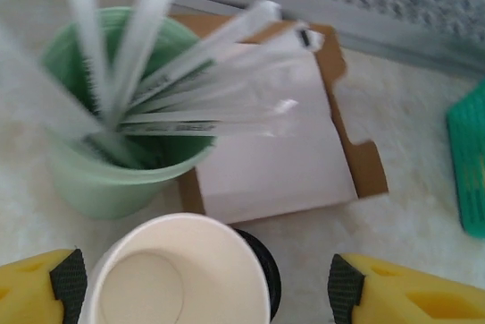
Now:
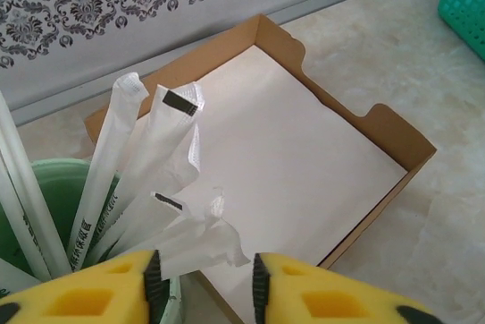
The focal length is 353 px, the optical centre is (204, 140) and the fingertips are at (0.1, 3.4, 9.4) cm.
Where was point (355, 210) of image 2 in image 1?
[308, 200]
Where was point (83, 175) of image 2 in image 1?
[181, 49]
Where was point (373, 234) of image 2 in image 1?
[310, 223]
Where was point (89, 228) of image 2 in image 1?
[164, 83]
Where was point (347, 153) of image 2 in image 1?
[328, 163]
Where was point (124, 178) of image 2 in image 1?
[221, 65]
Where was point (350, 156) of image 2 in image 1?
[328, 166]
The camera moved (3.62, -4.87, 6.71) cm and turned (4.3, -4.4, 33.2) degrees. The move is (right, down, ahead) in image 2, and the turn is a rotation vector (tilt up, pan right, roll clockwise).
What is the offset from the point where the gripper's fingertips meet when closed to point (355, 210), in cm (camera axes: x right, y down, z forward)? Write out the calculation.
Match in image 1: (308, 200)
Lens distortion: small
Without the rotation = (308, 200) rotated by (-4.3, 4.4, -33.2) degrees = (362, 151)
Disparity in y = 151 - 210 = -59 px
Pixels from centre = 151 - 140 = 11 px
Depth = (focal length * move down - pixels from centre * move ahead) / disparity = (353 * (-4.87) - 11 * 6.71) / (-59) = (-1719.11 - 73.81) / (-59) = -1792.92 / (-59) = 30.4 cm
Right of the camera = (x - centre x) * depth / focal length = (355 - 204) * 30.4 / 353 = 13.0 cm
Down from the camera = (y - centre y) * depth / focal length = (210 - 140) * 30.4 / 353 = 6.0 cm
From the fingertips = (right, down, depth) - fingertips = (13.0, 6.0, 30.4) - (0.1, 3.4, 9.4) = (12.9, 2.6, 21.0) cm
Between the fingers? no
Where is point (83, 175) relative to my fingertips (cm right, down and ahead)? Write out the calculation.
Match in image 1: (181, 49)
Lens distortion: small
Without the rotation = (181, 49) rotated by (-4.3, 4.4, -33.2) degrees = (169, 95)
Disparity in x = 169 - 83 = 86 px
Pixels from centre = 169 - 204 = -35 px
Depth = (focal length * move right - pixels from centre * move ahead) / disparity = (353 * 3.62 - (-35) * 6.71) / 86 = (1277.86 - (-234.85)) / 86 = 1512.71 / 86 = 17.6 cm
Right of the camera = (x - centre x) * depth / focal length = (83 - 204) * 17.6 / 353 = -6.0 cm
Down from the camera = (y - centre y) * depth / focal length = (175 - 140) * 17.6 / 353 = 1.7 cm
From the fingertips = (right, down, depth) - fingertips = (-6.0, 1.7, 17.6) - (0.1, 3.4, 9.4) = (-6.1, -1.7, 8.2) cm
Between the fingers? no
